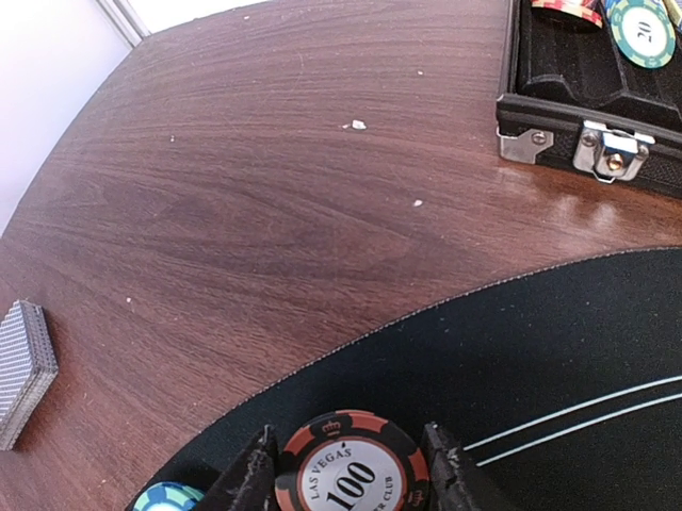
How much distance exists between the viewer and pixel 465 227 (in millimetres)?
126

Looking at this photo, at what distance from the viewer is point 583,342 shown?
0.094 metres

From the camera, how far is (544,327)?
0.101 m

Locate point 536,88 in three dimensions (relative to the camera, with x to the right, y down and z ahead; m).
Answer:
(0.065, -0.056, 0.103)

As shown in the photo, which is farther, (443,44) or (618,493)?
(443,44)

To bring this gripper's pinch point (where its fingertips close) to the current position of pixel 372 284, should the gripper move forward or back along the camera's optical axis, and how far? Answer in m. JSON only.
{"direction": "forward", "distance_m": 0.034}

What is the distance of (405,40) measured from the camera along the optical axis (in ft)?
0.623

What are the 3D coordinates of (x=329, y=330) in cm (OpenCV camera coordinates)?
(-0.6, 2.7, 12.3)

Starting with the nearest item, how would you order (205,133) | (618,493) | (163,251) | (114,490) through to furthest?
(618,493) < (114,490) < (163,251) < (205,133)

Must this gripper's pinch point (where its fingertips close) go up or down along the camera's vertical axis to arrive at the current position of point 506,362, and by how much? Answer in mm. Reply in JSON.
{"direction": "up", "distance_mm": 21}

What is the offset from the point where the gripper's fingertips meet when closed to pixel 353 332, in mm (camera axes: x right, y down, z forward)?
(1, -28, 28)

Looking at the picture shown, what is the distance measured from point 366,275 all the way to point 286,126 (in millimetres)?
97

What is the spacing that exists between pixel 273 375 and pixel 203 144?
0.143 metres

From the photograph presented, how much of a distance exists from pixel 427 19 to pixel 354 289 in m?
0.185

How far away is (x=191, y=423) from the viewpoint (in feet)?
0.394

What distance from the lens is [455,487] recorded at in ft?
0.208

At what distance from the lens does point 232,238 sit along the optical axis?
0.505 feet

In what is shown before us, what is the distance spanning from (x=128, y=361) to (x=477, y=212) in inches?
6.43

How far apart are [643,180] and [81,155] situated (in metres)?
0.383

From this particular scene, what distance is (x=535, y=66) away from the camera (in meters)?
0.128

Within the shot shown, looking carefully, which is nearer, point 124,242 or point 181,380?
point 181,380

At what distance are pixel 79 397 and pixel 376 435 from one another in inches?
6.22

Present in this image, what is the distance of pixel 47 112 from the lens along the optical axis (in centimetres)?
31.8

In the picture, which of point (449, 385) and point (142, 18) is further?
point (142, 18)

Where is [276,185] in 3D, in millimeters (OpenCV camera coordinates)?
(-32, -31, 161)

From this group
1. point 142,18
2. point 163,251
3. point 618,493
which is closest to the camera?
point 618,493

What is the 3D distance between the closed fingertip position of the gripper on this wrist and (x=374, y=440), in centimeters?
1.4
